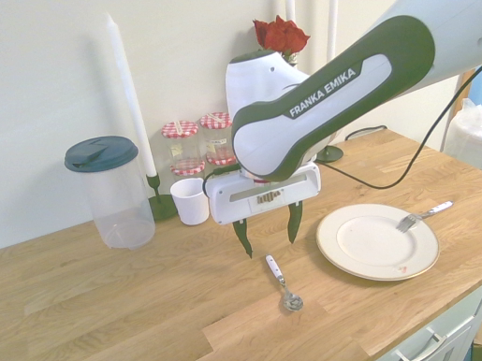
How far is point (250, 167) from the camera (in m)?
0.445
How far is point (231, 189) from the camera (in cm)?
58.7
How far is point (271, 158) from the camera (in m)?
0.422
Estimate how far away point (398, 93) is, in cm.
34.4
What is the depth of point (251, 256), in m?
0.689
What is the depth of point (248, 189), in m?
0.604
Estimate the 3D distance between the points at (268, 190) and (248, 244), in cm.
11.3
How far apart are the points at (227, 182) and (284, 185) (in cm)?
10.3
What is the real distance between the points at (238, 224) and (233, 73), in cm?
24.8
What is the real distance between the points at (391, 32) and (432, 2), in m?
0.040
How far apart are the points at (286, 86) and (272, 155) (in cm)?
12.8
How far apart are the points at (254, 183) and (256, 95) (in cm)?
14.7
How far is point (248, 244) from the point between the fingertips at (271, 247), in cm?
6.0
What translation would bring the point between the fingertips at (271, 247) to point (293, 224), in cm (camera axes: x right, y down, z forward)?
4.1, -4.4, -2.1
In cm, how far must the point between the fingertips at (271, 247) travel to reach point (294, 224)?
6.4
